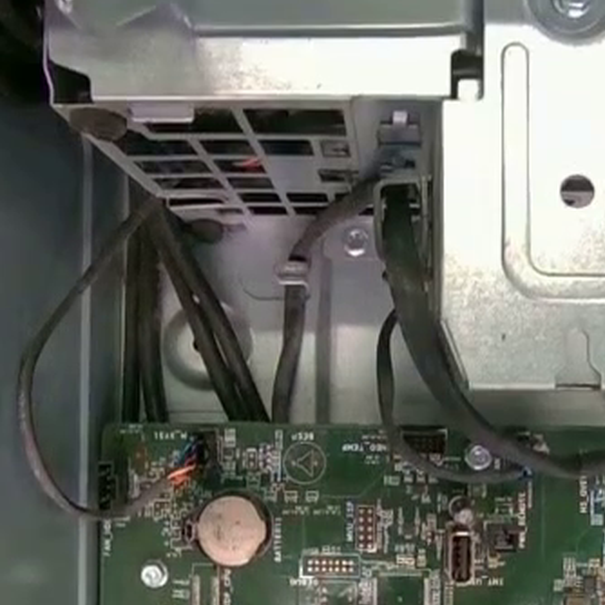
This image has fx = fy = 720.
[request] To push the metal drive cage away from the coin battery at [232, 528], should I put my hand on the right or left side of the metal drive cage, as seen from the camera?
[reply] Left.
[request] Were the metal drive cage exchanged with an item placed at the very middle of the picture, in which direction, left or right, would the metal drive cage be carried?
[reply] Left.
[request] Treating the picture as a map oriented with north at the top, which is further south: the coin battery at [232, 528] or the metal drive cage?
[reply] The coin battery.
